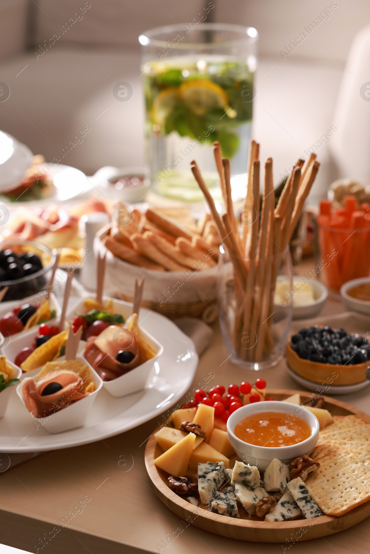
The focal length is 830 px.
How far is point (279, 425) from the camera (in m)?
0.708
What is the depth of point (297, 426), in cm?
70.5
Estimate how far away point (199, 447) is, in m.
0.708
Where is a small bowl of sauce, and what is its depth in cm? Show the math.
Pixel: (272, 432)
Endpoints: (228, 435), (319, 429)
Size in pixels = √((319 − 228)² + (435 − 429)²) = 91 px
Real size ≈ 7.7 cm
Depth = focal length × real size ÷ size in pixels = 830 × 7.7 ÷ 91 = 70.2 cm
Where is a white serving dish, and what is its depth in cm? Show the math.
Pixel: (138, 371)
Endpoints: (104, 296), (140, 389)
Size in pixels = √((140 − 104)² + (389 − 296)²) = 100 px
Real size ≈ 9.4 cm
Depth = focal length × real size ÷ size in pixels = 830 × 9.4 ÷ 100 = 78.0 cm
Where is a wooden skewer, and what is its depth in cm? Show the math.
Pixel: (66, 297)
Endpoints: (60, 330), (73, 267)
Size in pixels = √((73 − 60)² + (330 − 267)²) = 64 px
Real size ≈ 6.5 cm
Depth = focal length × real size ÷ size in pixels = 830 × 6.5 ÷ 64 = 84.3 cm
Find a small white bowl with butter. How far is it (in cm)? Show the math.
Pixel: (299, 297)
Endpoints: (273, 297), (326, 297)
Size in pixels = 326 − 273 = 53 px
Real size ≈ 5.9 cm
Depth = focal length × real size ÷ size in pixels = 830 × 5.9 ÷ 53 = 92.4 cm
